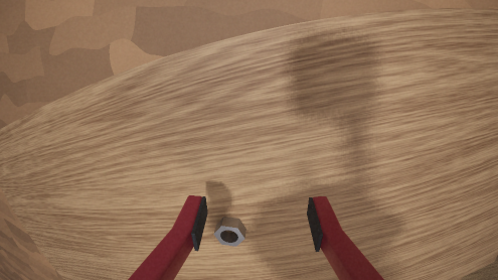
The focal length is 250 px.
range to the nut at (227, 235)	18 centimetres
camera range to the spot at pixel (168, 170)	16 centimetres
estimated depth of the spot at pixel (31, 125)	16 centimetres
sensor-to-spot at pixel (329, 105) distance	14 centimetres
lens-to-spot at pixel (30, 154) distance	18 centimetres
